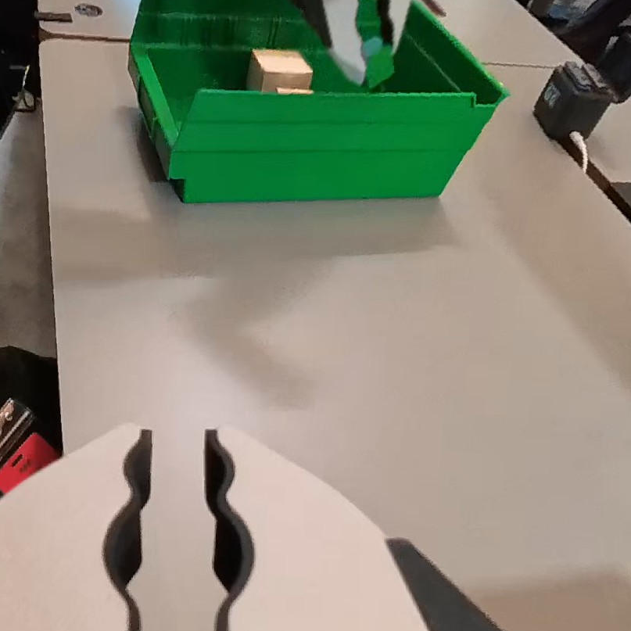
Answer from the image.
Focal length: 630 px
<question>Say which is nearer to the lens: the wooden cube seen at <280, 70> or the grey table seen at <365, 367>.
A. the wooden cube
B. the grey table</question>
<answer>B</answer>
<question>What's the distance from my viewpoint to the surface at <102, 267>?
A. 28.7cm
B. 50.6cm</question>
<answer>B</answer>
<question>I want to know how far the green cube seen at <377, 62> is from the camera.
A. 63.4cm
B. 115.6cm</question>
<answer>A</answer>
